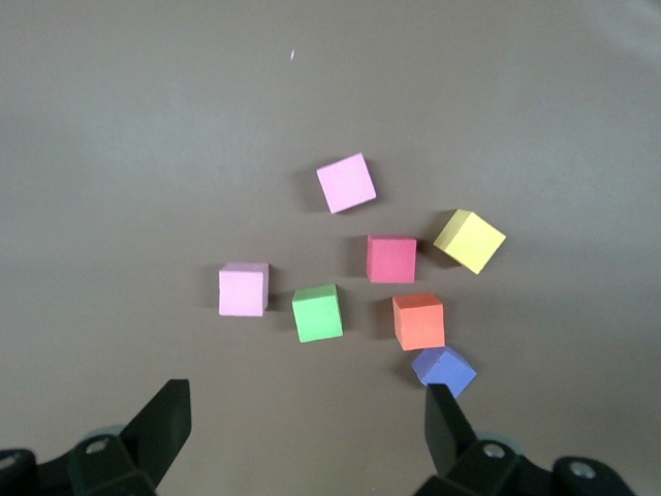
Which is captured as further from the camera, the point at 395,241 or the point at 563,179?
the point at 563,179

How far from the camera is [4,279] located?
589 mm

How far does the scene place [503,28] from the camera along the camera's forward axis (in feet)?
1.816

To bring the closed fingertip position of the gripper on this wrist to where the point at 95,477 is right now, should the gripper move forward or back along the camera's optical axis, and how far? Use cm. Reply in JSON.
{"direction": "back", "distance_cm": 7.2}

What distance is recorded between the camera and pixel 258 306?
1.793ft

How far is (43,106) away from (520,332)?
30.45 inches

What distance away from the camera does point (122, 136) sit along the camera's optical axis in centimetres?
56.1

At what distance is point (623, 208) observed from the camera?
0.600m

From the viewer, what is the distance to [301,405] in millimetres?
636

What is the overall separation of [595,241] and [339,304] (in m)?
0.403

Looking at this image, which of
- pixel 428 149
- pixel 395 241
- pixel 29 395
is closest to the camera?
pixel 395 241

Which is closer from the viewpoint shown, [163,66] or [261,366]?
[163,66]

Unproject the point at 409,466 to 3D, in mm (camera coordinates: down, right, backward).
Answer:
(355, 126, -659)

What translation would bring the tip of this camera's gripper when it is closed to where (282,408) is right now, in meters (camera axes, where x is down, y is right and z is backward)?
(0.187, -0.071, -0.472)

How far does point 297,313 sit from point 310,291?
0.153 ft

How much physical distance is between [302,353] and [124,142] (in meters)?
0.404

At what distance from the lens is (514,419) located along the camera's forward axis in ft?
2.135

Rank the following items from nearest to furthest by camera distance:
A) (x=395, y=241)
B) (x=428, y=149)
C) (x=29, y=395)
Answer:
(x=395, y=241)
(x=428, y=149)
(x=29, y=395)

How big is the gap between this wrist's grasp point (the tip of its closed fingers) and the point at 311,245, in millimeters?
438

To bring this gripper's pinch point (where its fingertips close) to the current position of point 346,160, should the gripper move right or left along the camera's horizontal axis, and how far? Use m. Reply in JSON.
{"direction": "right", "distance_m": 0.027}

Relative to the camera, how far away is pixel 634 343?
636 millimetres

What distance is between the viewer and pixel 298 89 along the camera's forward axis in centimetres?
55.9

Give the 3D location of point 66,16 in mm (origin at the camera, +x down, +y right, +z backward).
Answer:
(-318, -359, -534)

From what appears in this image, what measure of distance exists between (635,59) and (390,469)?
72.4 centimetres

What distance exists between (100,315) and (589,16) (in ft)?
2.720

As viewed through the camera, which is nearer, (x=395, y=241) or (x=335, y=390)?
(x=395, y=241)

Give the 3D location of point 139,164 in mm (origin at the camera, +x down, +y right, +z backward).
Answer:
(-125, -277, -568)
